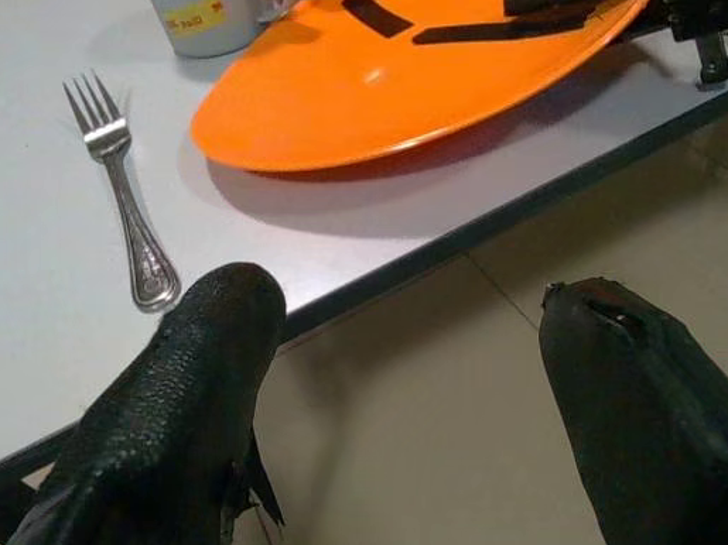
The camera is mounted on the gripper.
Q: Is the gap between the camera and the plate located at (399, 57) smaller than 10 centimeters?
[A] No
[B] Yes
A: A
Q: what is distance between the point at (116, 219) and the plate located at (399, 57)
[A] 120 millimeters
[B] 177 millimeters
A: B
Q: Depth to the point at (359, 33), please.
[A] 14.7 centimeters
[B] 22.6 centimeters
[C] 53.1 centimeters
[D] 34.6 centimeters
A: D
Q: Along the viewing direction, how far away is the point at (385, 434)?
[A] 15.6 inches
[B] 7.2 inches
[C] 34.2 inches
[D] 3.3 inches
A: C
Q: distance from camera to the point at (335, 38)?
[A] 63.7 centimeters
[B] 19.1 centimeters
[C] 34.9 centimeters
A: C
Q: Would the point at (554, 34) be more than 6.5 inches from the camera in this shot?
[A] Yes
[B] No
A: A
